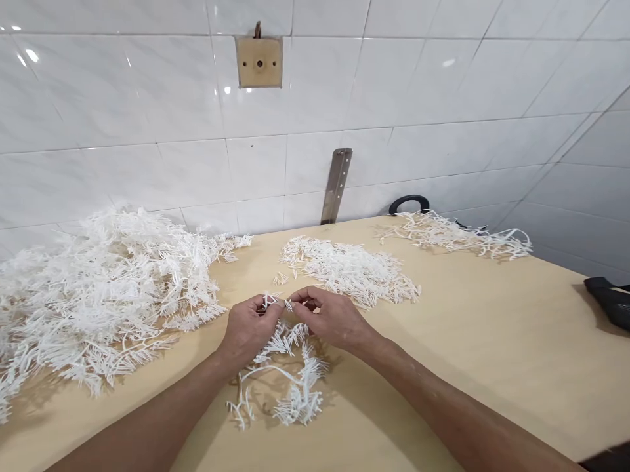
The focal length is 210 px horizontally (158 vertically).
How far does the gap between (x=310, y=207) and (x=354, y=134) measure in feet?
0.87

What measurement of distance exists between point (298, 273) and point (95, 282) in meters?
0.41

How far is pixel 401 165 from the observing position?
2.466ft

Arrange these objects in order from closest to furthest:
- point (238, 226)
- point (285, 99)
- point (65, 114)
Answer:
point (65, 114) < point (285, 99) < point (238, 226)

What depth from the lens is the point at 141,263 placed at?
0.33m

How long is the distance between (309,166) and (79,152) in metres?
0.52

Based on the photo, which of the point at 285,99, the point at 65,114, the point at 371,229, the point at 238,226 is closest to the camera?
the point at 65,114

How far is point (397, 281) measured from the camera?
0.52 metres

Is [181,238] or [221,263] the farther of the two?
[221,263]

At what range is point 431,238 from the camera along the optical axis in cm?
69.6

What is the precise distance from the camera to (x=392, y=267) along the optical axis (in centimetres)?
56.0

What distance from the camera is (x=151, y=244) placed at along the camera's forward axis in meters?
0.35

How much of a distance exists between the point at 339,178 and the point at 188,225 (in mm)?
471

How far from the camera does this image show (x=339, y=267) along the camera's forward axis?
0.50 metres

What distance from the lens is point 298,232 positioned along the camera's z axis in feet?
2.21

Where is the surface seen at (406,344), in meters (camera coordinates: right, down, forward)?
(0.135, 0.227, 0.388)

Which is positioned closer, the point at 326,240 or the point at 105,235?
the point at 105,235

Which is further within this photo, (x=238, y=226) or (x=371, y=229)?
(x=371, y=229)

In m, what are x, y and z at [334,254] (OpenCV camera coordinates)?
(0.043, 0.060, 0.551)

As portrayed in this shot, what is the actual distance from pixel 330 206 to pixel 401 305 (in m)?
0.40

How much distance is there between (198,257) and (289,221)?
0.36 meters

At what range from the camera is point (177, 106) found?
352 mm

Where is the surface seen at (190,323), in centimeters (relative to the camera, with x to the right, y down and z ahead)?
(-21.2, 20.5, 31.8)
